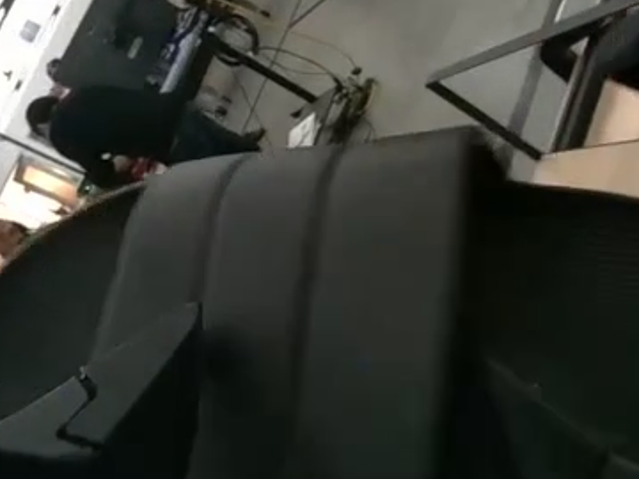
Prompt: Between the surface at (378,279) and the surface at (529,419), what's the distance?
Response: 3.1 centimeters

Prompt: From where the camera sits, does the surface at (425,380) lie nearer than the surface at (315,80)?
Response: yes

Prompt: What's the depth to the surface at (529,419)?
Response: 7.2 centimeters

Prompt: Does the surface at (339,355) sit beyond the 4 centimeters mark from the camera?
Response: yes

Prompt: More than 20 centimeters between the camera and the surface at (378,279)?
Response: no

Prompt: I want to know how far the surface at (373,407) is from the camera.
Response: 8.8 centimeters

